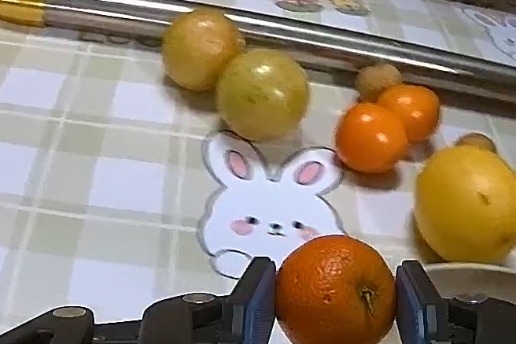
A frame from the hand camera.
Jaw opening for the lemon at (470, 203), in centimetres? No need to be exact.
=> About 5 centimetres
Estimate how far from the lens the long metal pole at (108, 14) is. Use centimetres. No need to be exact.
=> About 32 centimetres
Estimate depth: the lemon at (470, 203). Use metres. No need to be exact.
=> About 0.25 metres
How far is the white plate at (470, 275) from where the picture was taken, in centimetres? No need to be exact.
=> About 24 centimetres
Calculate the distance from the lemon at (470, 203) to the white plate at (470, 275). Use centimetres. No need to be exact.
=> About 3 centimetres
